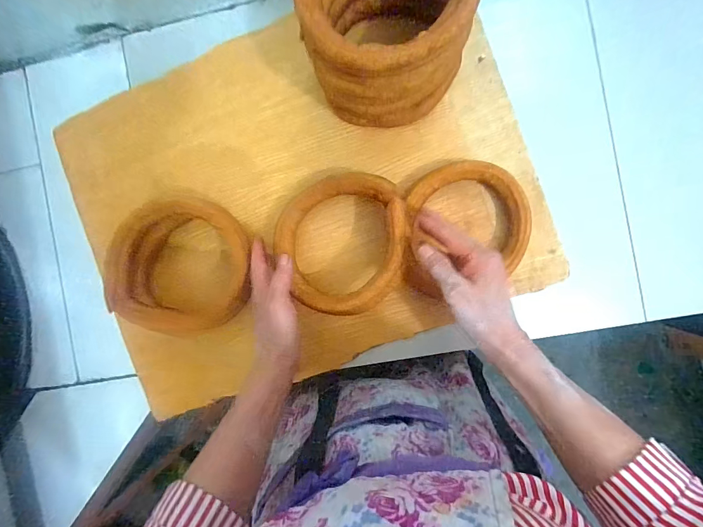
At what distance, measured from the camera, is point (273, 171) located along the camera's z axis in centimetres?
50.0

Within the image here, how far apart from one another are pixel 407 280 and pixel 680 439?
1.245 metres

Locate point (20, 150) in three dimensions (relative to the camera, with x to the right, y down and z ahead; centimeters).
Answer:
(-48.1, -16.4, 54.1)

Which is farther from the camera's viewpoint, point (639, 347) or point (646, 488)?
point (639, 347)

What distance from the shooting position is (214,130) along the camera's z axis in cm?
50.4

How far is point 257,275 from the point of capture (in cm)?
39.8

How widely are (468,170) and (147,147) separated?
42.5cm

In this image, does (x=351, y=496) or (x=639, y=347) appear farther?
(x=639, y=347)

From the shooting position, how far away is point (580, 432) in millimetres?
291

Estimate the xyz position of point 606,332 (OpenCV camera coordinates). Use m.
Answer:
(0.850, 0.231, 1.241)

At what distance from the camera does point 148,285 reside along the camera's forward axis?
479mm

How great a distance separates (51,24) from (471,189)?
64.0cm

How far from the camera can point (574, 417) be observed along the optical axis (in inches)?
11.61

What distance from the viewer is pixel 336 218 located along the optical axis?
49.1 centimetres

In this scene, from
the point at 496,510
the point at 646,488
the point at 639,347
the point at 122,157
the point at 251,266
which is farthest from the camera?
the point at 639,347

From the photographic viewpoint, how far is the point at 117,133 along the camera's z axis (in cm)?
51.5

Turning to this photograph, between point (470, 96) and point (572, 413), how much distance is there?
374mm

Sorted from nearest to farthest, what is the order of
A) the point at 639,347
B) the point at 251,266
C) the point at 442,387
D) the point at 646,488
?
the point at 646,488 → the point at 251,266 → the point at 442,387 → the point at 639,347

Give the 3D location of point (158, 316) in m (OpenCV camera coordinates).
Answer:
(-0.257, 0.071, 0.497)

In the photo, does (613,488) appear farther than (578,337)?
No

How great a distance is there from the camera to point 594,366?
1263mm

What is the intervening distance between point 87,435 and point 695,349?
1.471 meters

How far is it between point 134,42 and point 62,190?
0.237 m
